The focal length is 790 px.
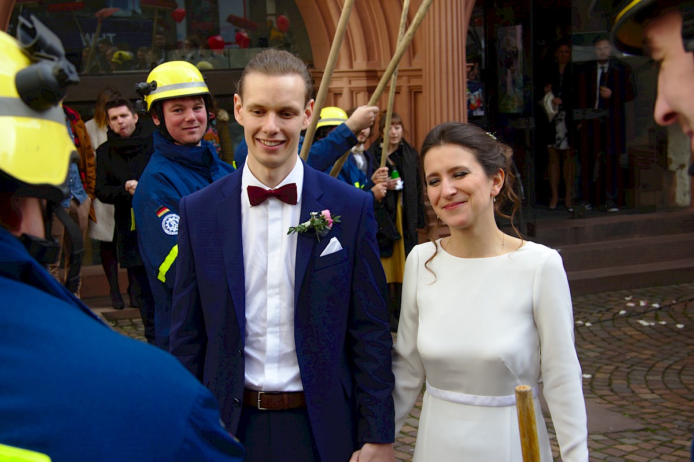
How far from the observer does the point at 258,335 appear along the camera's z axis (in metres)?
2.48

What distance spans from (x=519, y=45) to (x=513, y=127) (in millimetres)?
1093

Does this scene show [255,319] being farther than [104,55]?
No

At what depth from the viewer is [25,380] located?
1.10 m

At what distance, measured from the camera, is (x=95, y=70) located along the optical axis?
8.62 meters

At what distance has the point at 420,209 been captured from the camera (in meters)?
7.12

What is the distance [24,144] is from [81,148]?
241 inches

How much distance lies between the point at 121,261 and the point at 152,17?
12.1 feet

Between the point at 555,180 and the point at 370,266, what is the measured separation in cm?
898

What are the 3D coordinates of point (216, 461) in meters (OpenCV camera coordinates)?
(-0.21, 0.36, 1.24)

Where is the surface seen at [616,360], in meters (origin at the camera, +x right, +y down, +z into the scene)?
(2.22, 1.07, 6.47)

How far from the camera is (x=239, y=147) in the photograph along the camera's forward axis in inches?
172

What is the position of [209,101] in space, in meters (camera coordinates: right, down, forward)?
(-0.71, -0.67, 4.05)

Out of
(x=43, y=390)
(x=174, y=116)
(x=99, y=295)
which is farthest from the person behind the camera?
(x=99, y=295)

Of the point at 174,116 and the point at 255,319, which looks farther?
the point at 174,116

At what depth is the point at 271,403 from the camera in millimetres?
2453

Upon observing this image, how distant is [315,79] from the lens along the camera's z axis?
29.1ft

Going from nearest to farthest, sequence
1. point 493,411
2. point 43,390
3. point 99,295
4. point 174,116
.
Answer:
point 43,390 → point 493,411 → point 174,116 → point 99,295

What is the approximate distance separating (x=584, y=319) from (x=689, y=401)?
212 centimetres

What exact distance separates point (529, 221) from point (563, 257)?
0.59 metres

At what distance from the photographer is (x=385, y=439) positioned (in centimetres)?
248

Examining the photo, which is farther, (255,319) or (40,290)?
(255,319)

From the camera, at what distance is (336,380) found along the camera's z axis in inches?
97.9
